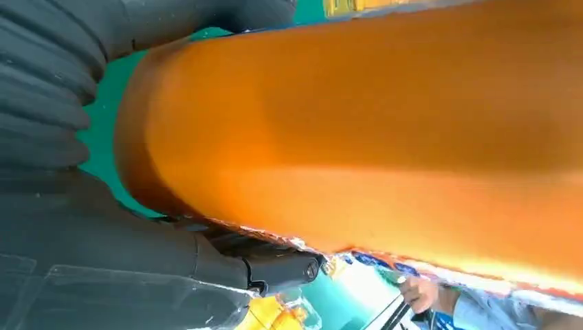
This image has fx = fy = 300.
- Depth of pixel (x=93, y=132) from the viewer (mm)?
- 202 mm
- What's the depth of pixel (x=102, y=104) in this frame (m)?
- 0.198 m
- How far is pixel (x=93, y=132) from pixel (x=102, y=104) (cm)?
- 2.1 cm
